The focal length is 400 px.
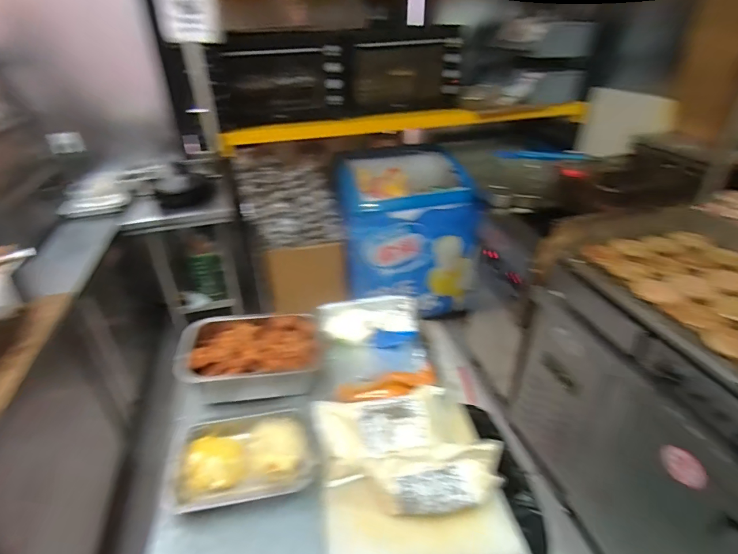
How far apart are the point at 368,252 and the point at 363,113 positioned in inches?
23.69

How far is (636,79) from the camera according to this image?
5.163 ft

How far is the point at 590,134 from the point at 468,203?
594 millimetres

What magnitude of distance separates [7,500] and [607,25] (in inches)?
103.97

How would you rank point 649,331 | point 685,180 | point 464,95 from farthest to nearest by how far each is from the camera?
point 464,95, point 685,180, point 649,331

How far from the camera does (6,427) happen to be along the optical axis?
1.208 m

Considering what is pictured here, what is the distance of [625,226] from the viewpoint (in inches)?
54.47

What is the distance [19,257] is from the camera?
108.9 cm

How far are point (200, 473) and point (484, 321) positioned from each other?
1.257 meters

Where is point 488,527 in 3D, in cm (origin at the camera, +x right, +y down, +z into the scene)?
(19.1, 40.0, 65.7)

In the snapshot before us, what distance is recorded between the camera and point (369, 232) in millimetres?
1748

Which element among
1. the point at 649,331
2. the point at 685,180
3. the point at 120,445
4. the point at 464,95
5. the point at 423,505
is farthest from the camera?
the point at 464,95

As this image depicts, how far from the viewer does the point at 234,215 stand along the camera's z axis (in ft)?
5.849

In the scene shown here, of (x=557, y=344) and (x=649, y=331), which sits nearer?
(x=649, y=331)

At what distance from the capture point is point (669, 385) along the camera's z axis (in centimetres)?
90.3

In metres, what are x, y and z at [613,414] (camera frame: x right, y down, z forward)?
(0.644, 0.362, 1.100)

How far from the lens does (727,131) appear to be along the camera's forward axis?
1.109 metres

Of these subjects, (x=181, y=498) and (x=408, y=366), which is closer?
(x=181, y=498)

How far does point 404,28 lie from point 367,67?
389mm

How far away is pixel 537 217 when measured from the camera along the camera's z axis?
1585 millimetres

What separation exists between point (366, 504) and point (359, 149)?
186.3 centimetres

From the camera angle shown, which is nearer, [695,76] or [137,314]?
[695,76]

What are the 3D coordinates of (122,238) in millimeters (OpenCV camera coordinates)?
(-1007, -158, 1607)
